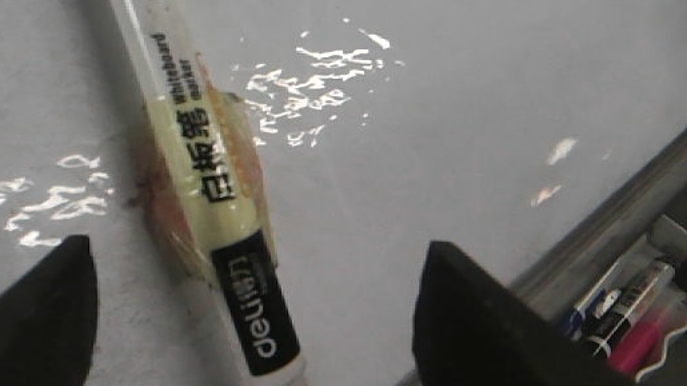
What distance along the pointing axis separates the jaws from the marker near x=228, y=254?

0.8 inches

